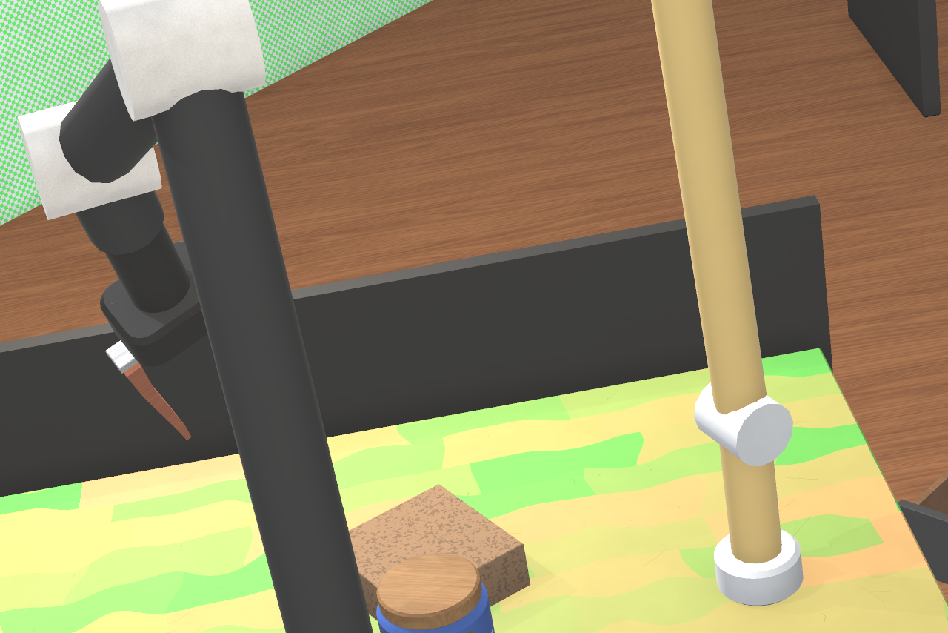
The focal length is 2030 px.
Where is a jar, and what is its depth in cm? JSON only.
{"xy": [433, 597], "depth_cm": 150.3}
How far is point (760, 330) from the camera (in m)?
1.99
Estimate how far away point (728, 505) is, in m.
1.65
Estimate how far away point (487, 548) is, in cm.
171.9
